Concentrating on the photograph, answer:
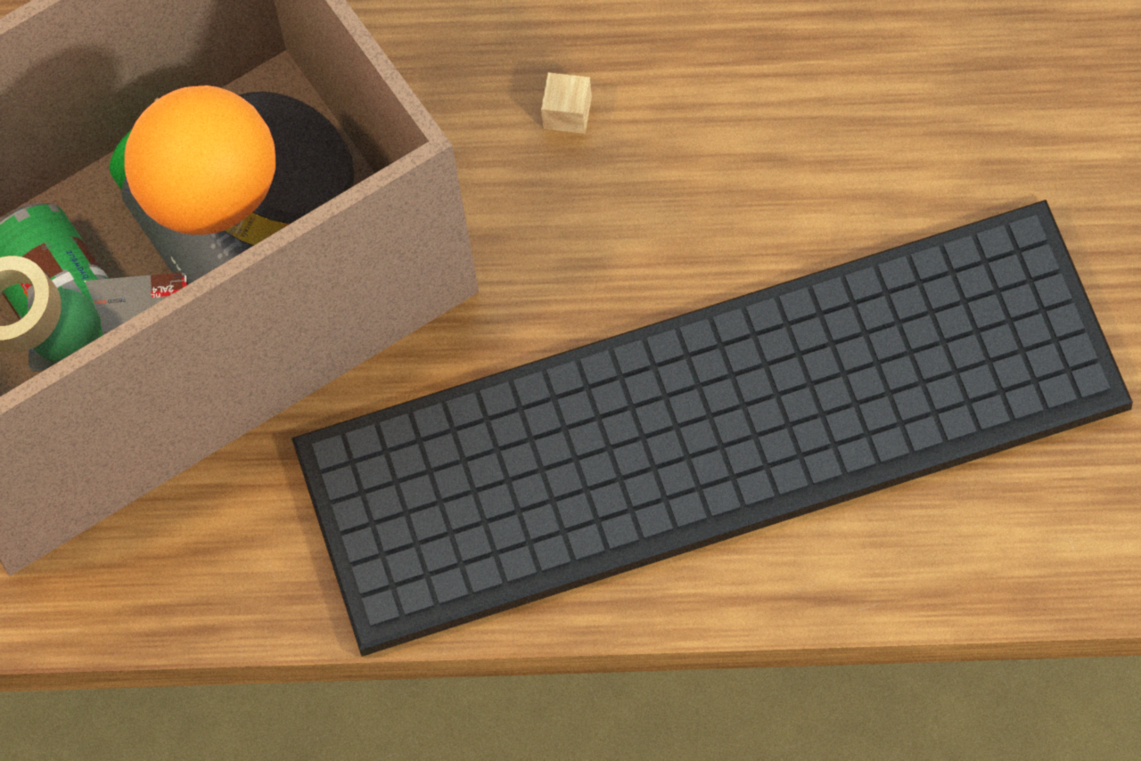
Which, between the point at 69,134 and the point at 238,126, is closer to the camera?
the point at 238,126

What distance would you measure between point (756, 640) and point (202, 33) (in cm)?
45.7

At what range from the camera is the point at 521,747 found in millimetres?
2744

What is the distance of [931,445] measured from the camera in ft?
6.79

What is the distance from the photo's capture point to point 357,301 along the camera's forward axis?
6.778 feet

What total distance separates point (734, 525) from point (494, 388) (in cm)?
15.3

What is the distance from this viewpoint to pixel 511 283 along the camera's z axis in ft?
7.03

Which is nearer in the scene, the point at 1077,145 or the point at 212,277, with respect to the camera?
the point at 212,277

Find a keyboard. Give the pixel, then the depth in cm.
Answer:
(707, 426), 208.1 cm

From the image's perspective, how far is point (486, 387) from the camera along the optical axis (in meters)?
2.10

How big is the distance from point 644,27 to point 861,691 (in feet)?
2.31

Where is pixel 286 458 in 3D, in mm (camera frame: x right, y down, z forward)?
(-154, 42, 2106)

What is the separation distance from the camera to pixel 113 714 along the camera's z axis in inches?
109.17

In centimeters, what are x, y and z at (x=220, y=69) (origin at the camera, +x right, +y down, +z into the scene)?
(-19.7, -17.6, 218.6)

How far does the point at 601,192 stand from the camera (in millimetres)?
2164

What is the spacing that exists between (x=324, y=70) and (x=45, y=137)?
15.8cm

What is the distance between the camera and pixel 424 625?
6.711 ft
